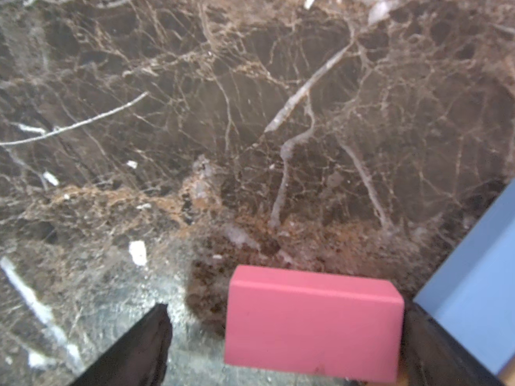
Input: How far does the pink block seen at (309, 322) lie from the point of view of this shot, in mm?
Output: 89
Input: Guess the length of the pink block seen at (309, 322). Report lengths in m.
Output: 0.060
